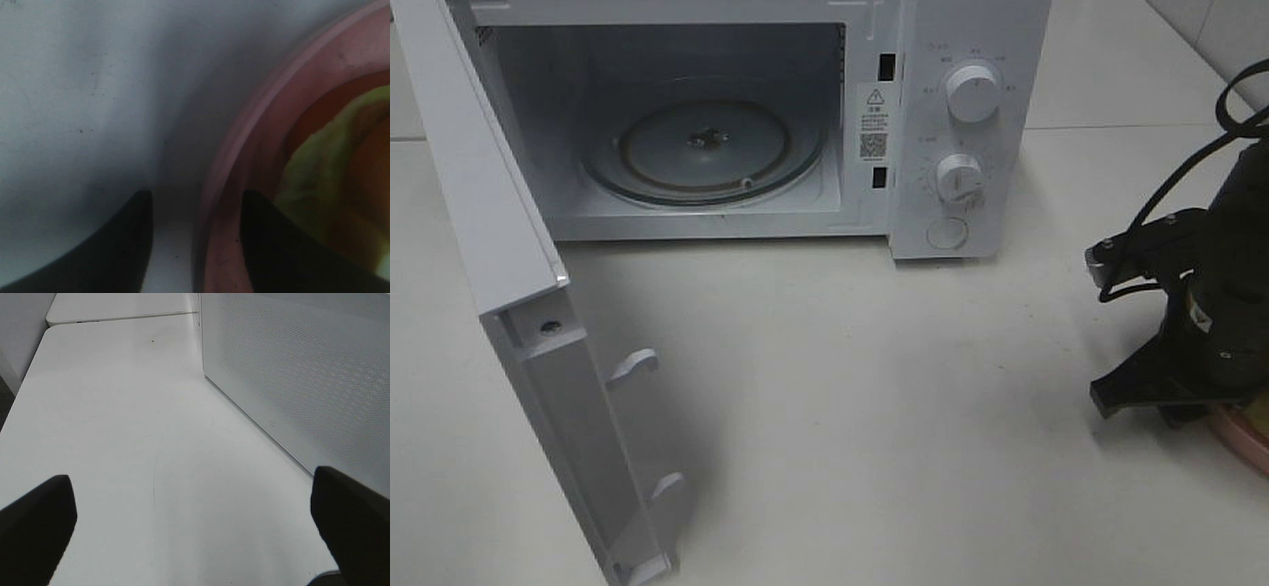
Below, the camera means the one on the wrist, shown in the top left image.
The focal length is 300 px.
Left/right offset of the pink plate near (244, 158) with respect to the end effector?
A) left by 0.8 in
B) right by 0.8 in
B
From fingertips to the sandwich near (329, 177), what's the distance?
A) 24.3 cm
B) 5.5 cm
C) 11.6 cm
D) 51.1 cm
B
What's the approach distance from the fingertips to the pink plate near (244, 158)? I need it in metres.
0.009 m
